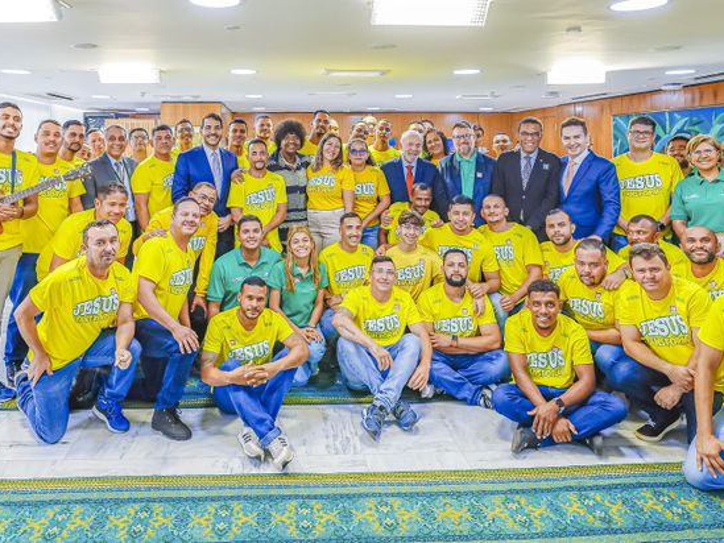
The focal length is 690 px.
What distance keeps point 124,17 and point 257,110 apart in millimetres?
8135

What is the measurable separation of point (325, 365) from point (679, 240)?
8.32 feet

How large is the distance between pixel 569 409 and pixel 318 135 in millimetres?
3258

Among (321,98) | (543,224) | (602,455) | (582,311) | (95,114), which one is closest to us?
(602,455)

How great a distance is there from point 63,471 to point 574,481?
2.29m

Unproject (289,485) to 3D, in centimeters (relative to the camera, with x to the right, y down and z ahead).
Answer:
(-31, 93, 301)

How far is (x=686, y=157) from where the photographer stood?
5.20 metres

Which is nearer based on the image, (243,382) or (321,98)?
(243,382)

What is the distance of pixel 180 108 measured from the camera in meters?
10.8

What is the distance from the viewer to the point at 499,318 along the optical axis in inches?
175

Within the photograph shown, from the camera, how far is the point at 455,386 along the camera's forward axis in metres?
4.07

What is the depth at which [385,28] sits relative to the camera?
4.72 m

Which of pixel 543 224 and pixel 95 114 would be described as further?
pixel 95 114

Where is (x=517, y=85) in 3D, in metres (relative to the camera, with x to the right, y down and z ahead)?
(1.96, -2.35, 8.51)

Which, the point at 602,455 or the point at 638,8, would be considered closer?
the point at 602,455

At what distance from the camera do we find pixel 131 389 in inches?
167

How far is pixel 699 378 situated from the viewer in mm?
2801

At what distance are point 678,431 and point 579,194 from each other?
1.73 metres

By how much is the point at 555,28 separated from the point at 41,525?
4211 mm

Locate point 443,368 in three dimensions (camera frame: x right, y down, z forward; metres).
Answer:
(0.49, 0.58, 4.09)

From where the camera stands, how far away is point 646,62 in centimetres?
659

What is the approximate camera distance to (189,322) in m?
4.13

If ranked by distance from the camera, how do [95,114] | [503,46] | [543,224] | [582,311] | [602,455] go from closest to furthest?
[602,455]
[582,311]
[543,224]
[503,46]
[95,114]
